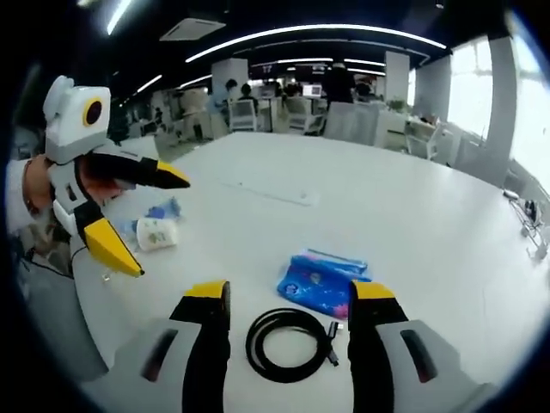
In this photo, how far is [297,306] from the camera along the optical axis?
0.24 m

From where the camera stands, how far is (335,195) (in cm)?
47.6

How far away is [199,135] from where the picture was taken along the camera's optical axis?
13.963ft

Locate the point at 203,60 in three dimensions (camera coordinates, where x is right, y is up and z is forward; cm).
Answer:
(-251.5, 429.0, 392.9)

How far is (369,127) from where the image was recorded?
1.27 metres

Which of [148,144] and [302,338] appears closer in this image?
[302,338]

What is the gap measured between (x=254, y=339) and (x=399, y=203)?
46.9 cm

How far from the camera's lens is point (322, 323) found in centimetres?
21.1

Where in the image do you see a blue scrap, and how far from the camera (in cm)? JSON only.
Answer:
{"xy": [163, 210], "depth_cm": 42.1}

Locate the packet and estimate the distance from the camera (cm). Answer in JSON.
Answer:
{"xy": [322, 284], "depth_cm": 25.6}

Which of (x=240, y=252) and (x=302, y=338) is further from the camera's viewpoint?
(x=240, y=252)

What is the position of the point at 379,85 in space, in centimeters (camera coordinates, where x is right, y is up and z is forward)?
(285.0, 346.5, 414.8)

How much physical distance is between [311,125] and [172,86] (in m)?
4.70

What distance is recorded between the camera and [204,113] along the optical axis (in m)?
3.89

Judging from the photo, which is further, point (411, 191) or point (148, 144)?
point (148, 144)

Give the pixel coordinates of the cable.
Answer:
(290, 344)

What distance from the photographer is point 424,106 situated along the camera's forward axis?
3565mm

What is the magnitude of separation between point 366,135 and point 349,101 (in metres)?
1.15

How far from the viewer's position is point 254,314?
227 mm

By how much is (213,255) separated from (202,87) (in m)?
5.89

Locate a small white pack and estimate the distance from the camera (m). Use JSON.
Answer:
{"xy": [155, 233], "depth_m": 0.298}
